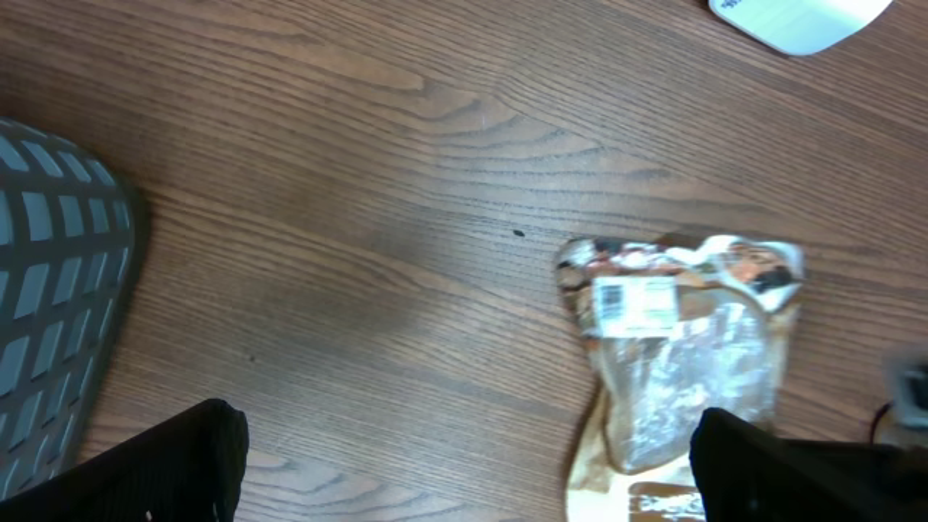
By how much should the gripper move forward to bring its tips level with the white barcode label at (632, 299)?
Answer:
23.2 centimeters.
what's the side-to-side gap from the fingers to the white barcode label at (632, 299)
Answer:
12.4 centimeters right.
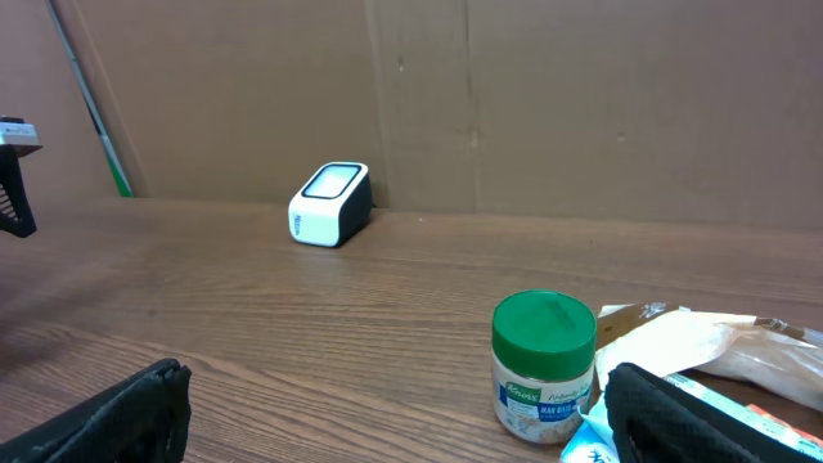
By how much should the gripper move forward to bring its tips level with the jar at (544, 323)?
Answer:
14.6 centimeters.
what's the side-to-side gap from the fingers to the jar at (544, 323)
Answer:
8.6 centimeters right.
